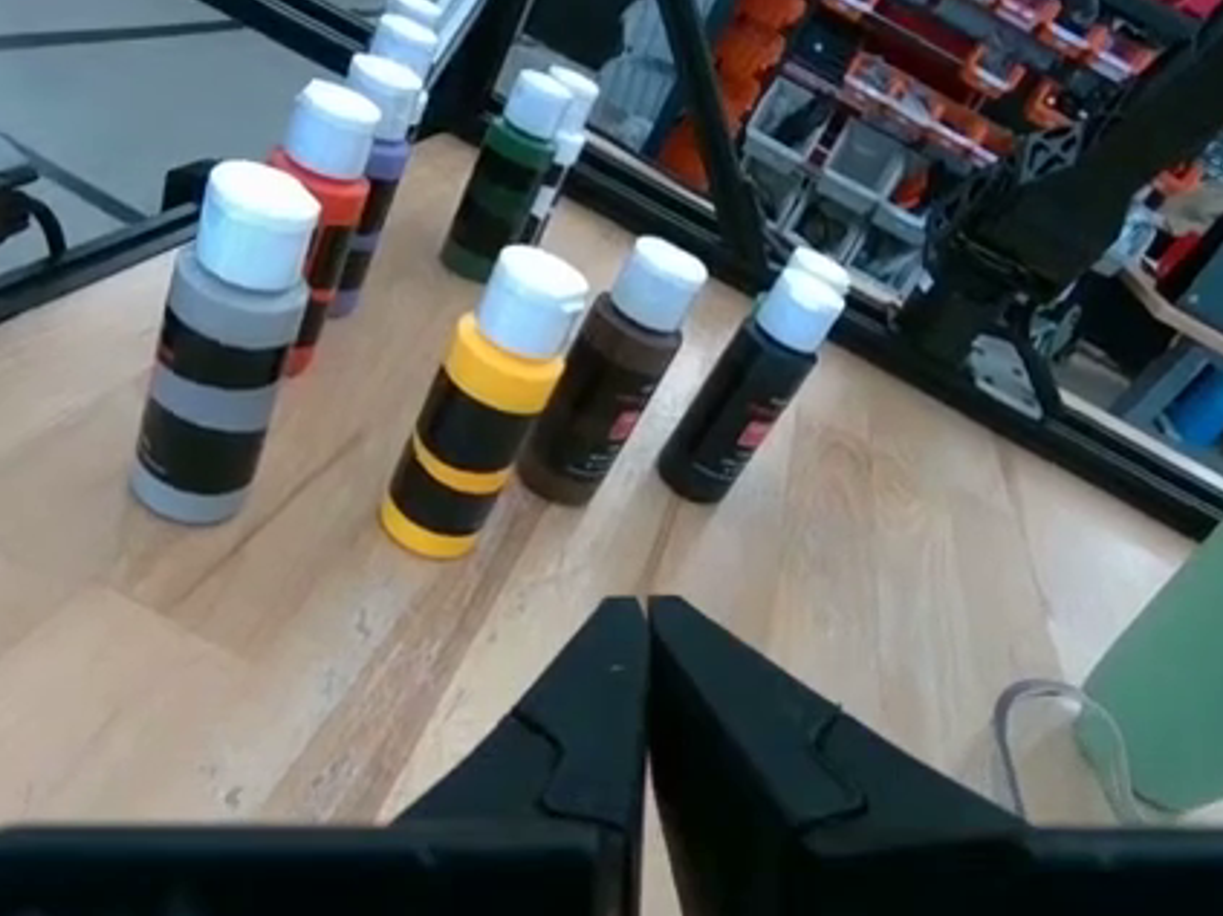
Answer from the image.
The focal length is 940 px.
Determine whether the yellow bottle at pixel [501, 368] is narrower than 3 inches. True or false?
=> True.
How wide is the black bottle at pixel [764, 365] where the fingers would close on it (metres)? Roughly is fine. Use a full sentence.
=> Side to side, the width of the black bottle at pixel [764, 365] is about 0.03 metres.
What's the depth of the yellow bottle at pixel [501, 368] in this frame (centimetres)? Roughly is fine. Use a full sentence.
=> From the viewpoint of this photo, the yellow bottle at pixel [501, 368] is 26 centimetres away.
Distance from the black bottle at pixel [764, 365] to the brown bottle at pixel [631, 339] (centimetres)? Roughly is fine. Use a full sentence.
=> The segment joining the brown bottle at pixel [631, 339] and the black bottle at pixel [764, 365] has a length of 7 centimetres.
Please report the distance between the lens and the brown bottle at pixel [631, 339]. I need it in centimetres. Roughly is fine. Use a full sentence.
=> In camera coordinates, the brown bottle at pixel [631, 339] has a depth of 31 centimetres.
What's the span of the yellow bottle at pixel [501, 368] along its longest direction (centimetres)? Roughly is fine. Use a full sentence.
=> Judging from the image, the yellow bottle at pixel [501, 368] is about 10 centimetres long.
